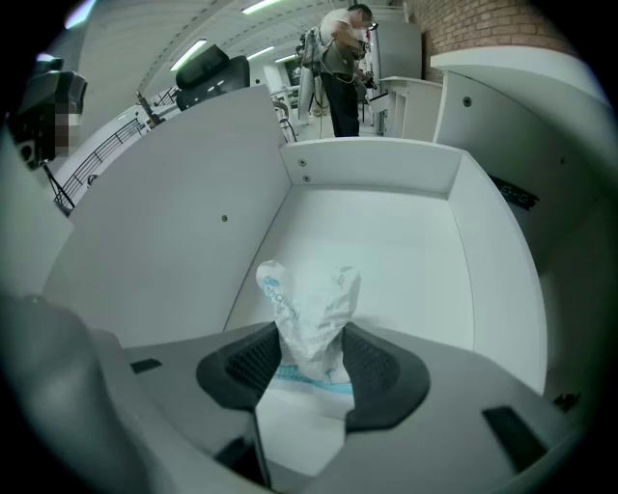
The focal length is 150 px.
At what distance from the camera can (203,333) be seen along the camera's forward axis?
0.13 metres

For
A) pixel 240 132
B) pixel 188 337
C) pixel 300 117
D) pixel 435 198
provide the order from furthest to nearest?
pixel 300 117 → pixel 435 198 → pixel 240 132 → pixel 188 337

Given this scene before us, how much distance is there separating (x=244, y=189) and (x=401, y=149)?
8.58 inches

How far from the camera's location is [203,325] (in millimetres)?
129

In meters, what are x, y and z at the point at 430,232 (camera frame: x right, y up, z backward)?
(0.157, 0.021, -0.162)

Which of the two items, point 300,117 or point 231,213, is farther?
point 300,117

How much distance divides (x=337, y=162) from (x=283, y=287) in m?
0.20

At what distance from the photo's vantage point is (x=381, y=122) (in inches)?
58.78

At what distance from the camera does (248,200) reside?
0.18 meters

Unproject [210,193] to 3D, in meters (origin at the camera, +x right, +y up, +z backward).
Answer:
(-0.102, 0.056, -0.126)

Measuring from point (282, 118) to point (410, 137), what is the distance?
1.65 m

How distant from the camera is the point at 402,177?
0.626 feet

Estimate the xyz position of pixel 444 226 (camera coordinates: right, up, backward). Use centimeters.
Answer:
(18.4, 3.0, -15.9)

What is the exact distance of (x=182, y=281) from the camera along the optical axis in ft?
0.36

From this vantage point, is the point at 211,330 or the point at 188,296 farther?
the point at 211,330

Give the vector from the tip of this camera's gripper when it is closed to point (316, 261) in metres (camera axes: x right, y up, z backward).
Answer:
(0.013, 0.036, -0.073)

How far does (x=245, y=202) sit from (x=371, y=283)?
0.18 m

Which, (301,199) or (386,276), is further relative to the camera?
(301,199)

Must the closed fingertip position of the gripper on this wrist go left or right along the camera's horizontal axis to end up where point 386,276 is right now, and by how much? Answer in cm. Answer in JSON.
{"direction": "right", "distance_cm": 9.0}

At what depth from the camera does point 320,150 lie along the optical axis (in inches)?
7.86

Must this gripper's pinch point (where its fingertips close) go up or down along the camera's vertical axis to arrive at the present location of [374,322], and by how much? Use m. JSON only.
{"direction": "down", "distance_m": 0.021}

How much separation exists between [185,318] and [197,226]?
0.09 meters

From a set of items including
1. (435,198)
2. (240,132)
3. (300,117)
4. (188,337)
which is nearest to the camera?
(188,337)

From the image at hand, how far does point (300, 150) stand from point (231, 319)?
0.27 m

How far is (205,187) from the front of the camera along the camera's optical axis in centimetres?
11.8

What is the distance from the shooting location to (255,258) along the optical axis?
0.20 m

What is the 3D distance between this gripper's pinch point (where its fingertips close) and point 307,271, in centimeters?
7.3
